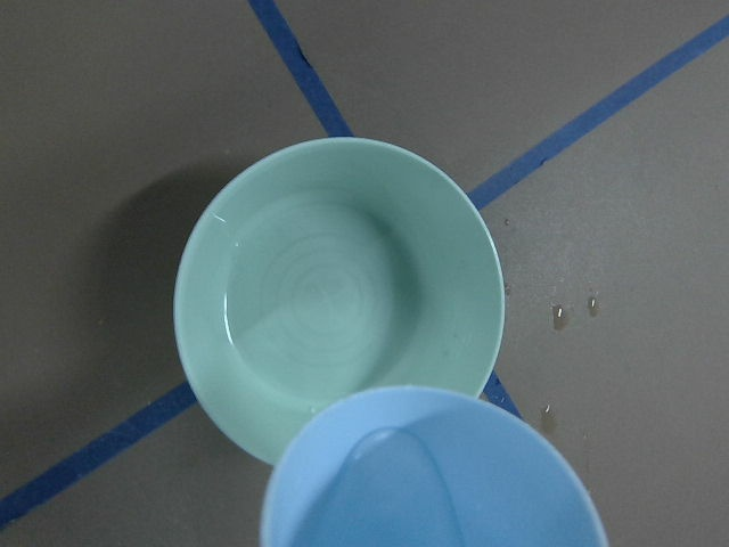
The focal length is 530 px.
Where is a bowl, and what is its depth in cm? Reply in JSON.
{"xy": [340, 272], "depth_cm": 22.3}
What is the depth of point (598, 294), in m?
0.264
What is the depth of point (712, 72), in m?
0.286
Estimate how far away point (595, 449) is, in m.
0.262
